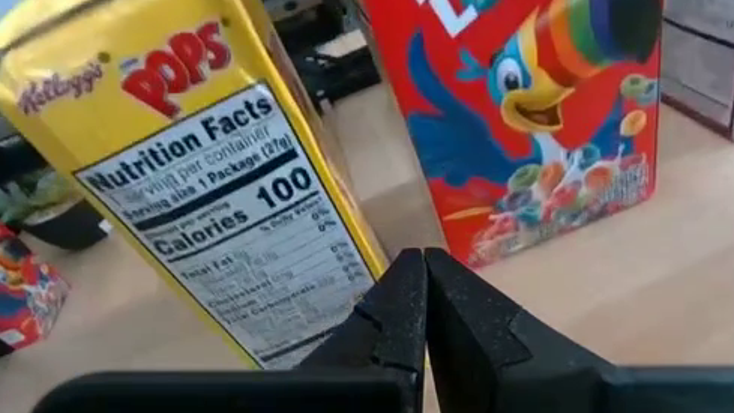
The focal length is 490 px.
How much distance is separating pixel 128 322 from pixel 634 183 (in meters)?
0.417

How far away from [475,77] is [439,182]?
0.031m

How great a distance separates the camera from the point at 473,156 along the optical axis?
13.3cm

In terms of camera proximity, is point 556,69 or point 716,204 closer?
point 556,69

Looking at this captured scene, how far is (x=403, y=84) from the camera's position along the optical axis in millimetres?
115

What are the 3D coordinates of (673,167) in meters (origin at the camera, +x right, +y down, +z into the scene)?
(0.109, -0.014, 0.169)

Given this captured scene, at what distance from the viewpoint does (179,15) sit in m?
0.087

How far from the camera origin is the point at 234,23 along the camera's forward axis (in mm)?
90

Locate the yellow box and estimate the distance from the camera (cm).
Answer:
[179,155], 10.1 cm

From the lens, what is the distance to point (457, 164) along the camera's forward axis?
133 millimetres

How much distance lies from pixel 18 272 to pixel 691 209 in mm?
512

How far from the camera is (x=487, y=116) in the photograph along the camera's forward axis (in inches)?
4.95

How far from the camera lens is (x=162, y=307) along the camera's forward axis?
42.7 centimetres

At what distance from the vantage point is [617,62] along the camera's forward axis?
0.404ft

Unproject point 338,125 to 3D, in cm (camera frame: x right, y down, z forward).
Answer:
(-3.2, -9.2, 54.5)

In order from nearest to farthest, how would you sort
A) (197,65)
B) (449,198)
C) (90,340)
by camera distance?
(197,65) < (449,198) < (90,340)

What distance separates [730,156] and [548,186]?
0.242ft

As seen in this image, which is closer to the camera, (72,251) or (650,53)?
(650,53)
